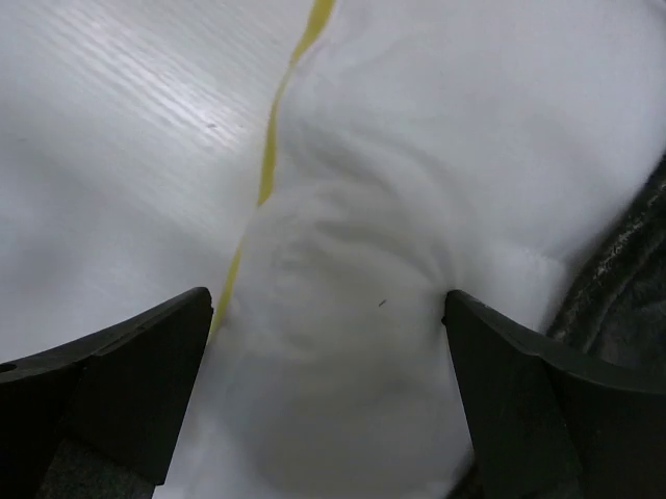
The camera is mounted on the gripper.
Input: Q: distance between the point at (81,359) and the point at (541,353)? I need it in millimeters. Answer in JSON.
Output: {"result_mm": 94}
Input: What's the z-distance of the point at (156,320) from the camera? I need it in millimeters. Answer in JSON.
Output: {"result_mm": 109}
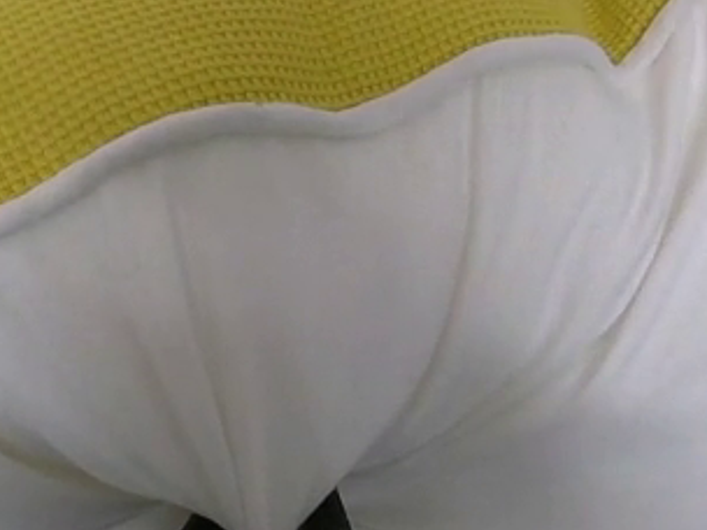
Input: Q: distance between the point at (263,428) and the point at (394,75)? I need it in millimeters. Answer in JSON.
Output: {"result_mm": 48}
Input: What's the z-distance of the point at (512,108) from the camera? I need it in millimeters. Answer in JSON.
Output: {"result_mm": 129}
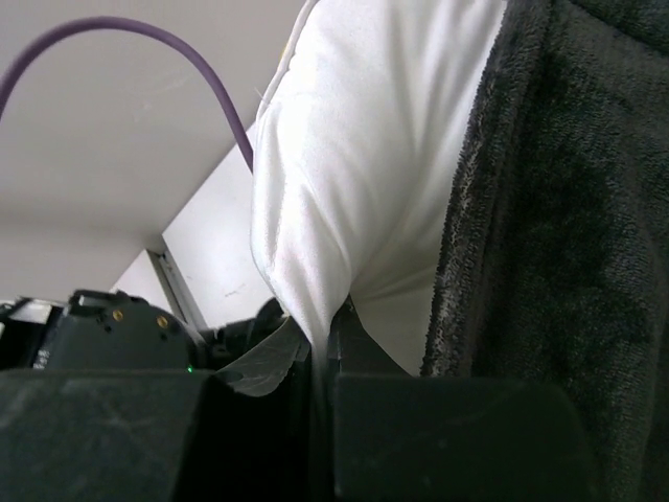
Input: Q: distance between the point at (585,482) and the point at (274,72)? I need it in millimeters. Answer in JSON.
Output: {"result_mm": 836}
Input: What's the z-distance of the point at (286,288) from the camera? I need it in millimeters. Answer in JSON.
Output: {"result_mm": 112}
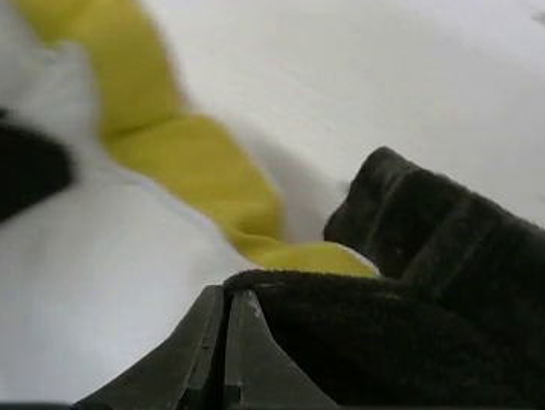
Input: Q: distance between the point at (146,46) and the point at (152,110)? I need it in millimeters. Answer in JSON.
Output: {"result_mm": 21}
Input: What's the z-distance of the point at (152,110) from the camera? I need it in millimeters. Answer in JSON.
Output: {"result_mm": 198}
